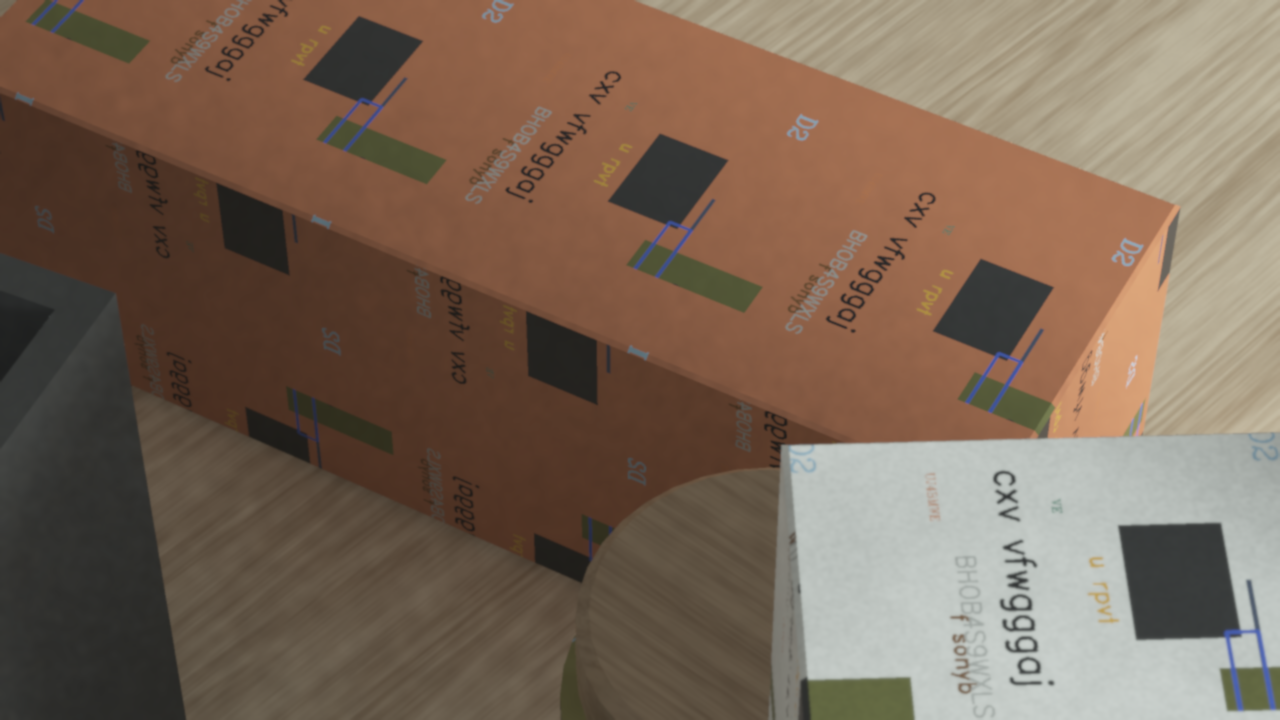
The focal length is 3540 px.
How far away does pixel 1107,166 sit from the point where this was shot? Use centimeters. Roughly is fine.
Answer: 73
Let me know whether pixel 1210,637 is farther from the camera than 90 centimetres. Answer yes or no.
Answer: no
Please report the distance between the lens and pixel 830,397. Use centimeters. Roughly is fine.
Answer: 60
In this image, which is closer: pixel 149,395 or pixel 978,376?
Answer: pixel 978,376
